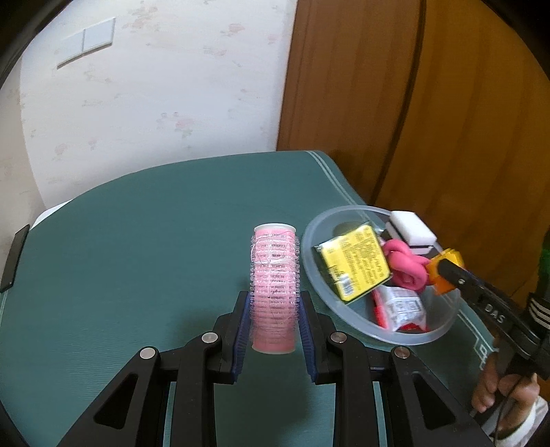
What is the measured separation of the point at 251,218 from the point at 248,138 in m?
0.441

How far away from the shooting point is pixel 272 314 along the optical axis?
102mm

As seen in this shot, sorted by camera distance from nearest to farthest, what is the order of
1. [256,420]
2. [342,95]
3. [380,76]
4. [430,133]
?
[256,420] < [430,133] < [380,76] < [342,95]

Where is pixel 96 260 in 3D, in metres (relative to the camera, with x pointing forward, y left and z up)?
(0.209, 0.242, -0.027)

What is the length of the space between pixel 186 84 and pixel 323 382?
636 mm

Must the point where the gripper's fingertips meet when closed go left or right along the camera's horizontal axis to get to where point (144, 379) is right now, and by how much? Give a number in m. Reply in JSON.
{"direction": "left", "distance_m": 0.043}

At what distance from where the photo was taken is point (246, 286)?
0.226m

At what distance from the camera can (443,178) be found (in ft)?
0.823

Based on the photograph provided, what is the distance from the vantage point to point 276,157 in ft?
1.281

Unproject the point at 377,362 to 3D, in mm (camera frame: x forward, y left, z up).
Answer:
(61, -37, -44)

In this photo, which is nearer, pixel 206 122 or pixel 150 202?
pixel 150 202

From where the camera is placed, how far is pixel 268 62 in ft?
1.519

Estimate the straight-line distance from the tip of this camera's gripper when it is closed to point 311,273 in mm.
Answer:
84

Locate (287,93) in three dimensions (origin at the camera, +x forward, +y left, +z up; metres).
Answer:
(0.526, -0.034, 0.441)

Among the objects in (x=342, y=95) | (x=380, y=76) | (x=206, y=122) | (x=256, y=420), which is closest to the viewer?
(x=256, y=420)

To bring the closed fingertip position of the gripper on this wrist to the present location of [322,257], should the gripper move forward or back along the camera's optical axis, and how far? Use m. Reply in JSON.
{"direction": "forward", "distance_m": 0.066}

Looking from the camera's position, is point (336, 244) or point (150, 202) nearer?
point (336, 244)

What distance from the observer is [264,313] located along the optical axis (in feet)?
0.339

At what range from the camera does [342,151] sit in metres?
0.431

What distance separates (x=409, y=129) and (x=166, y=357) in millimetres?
413

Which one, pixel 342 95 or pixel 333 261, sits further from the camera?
pixel 342 95

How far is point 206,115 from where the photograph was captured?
1.656 ft

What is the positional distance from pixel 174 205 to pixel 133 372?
278 mm

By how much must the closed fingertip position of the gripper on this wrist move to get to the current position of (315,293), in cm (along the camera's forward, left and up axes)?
(9.2, -4.2, -2.2)

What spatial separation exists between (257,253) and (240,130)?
59.4 cm

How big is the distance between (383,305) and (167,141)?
62.3 centimetres

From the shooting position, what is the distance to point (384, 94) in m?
0.284
